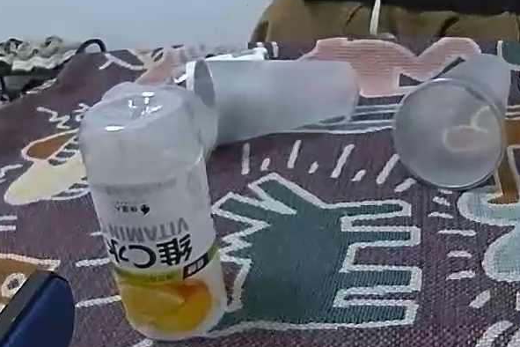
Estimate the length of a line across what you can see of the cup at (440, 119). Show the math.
Physical span ~ 8.4 cm
Opposite edges: (394, 116), (504, 124)
Apparent span = sqrt((504 - 394)**2 + (124 - 116)**2) = 110 px
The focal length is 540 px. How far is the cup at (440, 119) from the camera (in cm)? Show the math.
Depth = focal length * physical span / apparent span = 540 * 8.4 / 110 = 41.2 cm
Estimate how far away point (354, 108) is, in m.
0.55
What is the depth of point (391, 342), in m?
0.27
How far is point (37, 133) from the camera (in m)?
0.57
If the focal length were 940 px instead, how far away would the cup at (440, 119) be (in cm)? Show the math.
Depth = focal length * physical span / apparent span = 940 * 8.4 / 110 = 71.8 cm
